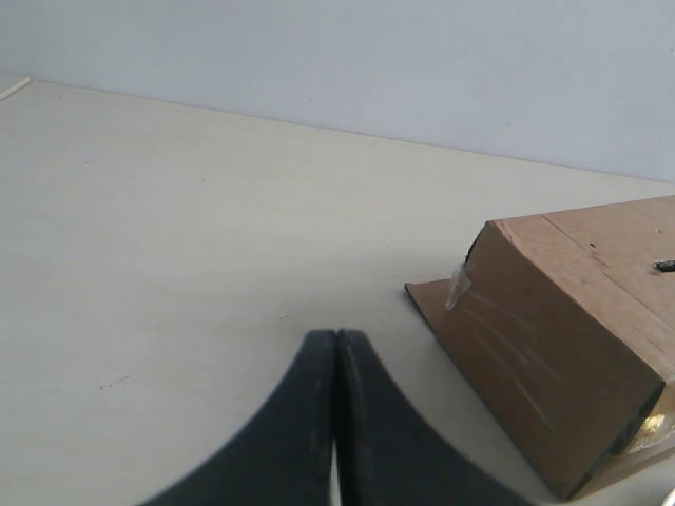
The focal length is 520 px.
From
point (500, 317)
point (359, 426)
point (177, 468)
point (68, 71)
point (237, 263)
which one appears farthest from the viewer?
point (68, 71)

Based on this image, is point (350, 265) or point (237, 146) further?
point (237, 146)

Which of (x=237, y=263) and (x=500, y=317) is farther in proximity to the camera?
(x=237, y=263)

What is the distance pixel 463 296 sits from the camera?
35.3 centimetres

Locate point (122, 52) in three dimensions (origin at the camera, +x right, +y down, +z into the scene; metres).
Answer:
(-0.257, -0.215, 0.633)

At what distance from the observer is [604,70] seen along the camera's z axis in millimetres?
616

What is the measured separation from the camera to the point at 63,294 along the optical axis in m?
0.368

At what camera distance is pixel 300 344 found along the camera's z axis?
1.188ft

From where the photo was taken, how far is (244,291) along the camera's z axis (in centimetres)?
39.8

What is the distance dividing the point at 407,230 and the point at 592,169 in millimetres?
340

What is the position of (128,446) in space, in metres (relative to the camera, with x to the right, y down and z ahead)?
(-0.112, 0.117, 0.283)

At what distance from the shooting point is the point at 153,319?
14.17 inches

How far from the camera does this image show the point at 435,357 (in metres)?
0.371

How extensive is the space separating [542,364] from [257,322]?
0.190 meters

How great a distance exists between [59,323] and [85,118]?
33.0 centimetres

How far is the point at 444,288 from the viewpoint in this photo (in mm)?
426

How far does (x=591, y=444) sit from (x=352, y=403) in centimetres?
24.0

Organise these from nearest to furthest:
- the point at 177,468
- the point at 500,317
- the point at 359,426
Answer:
1. the point at 359,426
2. the point at 177,468
3. the point at 500,317

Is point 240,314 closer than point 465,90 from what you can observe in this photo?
Yes

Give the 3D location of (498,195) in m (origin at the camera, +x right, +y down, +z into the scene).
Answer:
(0.187, -0.039, 0.598)

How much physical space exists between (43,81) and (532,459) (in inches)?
26.76

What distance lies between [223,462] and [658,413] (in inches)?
10.13

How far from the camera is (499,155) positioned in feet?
2.267
